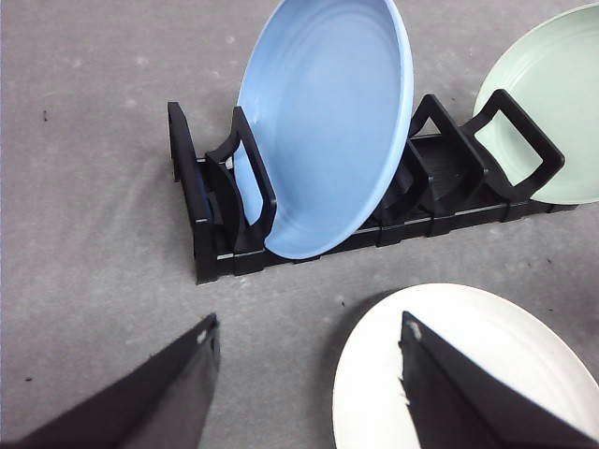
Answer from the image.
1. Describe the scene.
A black rack sits on a grey, speckled surface, holding a blue plate and a pale green plate upright at an angle. A white plate lies flat in front of the rack. Two dark gripper fingers reach in from the bottom edge of the photo.
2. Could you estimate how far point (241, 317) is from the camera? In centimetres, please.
Around 32.2 centimeters.
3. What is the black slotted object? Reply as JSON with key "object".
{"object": "dish rack"}
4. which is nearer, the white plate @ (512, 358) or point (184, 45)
The white plate @ (512, 358).
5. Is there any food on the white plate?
No, none is visible.
